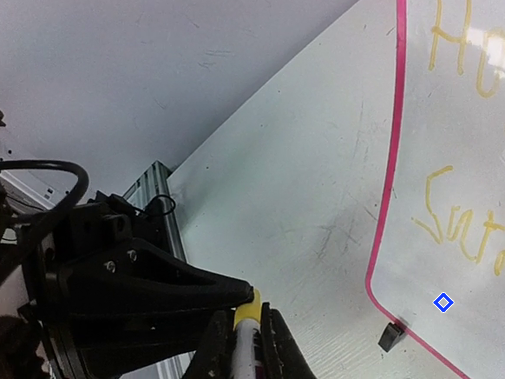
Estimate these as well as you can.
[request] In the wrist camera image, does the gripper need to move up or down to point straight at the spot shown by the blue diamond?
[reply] down
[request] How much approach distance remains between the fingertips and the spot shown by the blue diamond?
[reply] 1.7 inches
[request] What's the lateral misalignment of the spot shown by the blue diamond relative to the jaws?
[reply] 5.4 inches right
